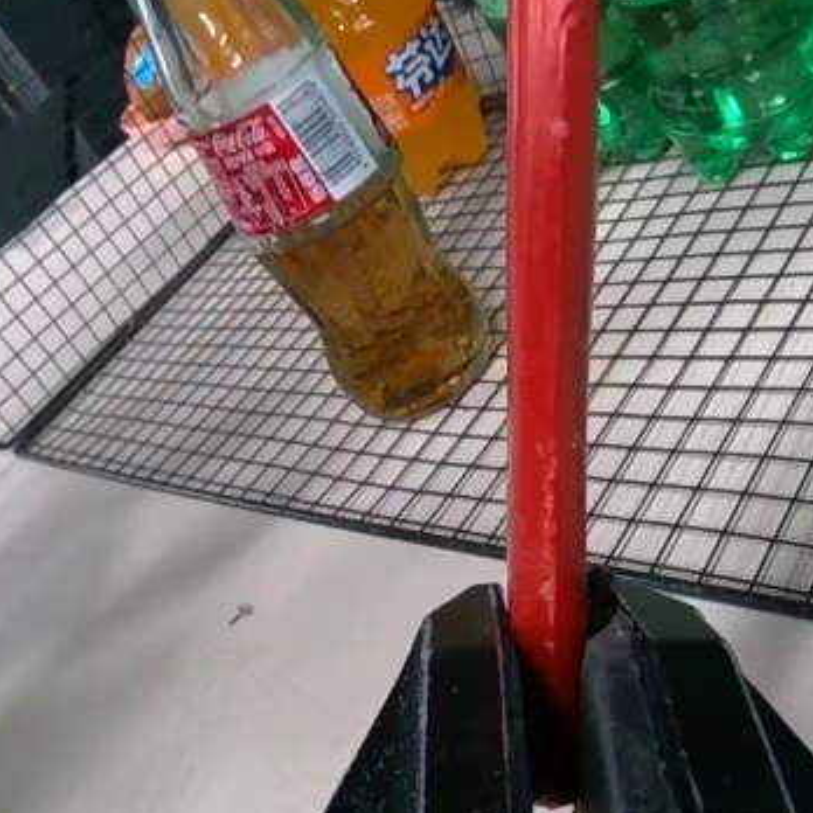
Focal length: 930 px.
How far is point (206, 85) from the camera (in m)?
0.245
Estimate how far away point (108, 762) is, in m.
0.264
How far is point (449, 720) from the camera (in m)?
0.072
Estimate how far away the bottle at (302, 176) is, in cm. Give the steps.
Real size: about 5.0 cm
Edges: (229, 216), (381, 133)
Size in the image = sqrt((381 - 229)^2 + (216 - 133)^2) = 173 px
Distance = focal length * real size / size in the image = 930 * 5.0 / 173 = 26.9 cm
